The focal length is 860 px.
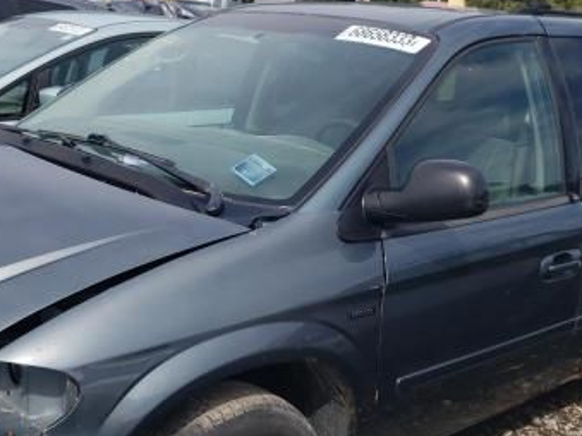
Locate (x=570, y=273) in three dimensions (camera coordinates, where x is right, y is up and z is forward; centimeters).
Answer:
(105, -21, 325)

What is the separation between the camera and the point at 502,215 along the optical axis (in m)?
3.02

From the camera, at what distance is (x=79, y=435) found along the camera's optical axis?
79.1 inches

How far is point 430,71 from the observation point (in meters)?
2.87

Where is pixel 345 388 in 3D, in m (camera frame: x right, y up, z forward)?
(0.16, -0.51, 2.59)

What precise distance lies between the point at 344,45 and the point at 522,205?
2.82 ft

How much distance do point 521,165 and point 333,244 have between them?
1041 millimetres

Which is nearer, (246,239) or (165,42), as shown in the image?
(246,239)

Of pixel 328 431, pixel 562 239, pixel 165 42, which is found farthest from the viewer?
pixel 165 42

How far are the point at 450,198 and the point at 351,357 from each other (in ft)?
1.80

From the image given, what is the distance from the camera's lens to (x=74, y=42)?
5.52 metres

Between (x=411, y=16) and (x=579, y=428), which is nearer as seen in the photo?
(x=411, y=16)

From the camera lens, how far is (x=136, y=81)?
3473 millimetres

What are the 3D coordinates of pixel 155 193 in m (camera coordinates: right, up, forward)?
(-0.40, 0.07, 2.53)

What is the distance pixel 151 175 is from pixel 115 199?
23 cm

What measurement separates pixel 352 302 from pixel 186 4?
15.1 m

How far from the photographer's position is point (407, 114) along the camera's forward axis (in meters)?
2.77

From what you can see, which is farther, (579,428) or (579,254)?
(579,428)

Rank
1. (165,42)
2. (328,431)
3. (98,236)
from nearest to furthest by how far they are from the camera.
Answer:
(98,236) < (328,431) < (165,42)

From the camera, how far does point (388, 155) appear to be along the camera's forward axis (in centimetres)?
271

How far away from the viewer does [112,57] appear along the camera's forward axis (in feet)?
19.0

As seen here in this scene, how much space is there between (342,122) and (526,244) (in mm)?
801

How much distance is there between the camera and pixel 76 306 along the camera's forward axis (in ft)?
6.85
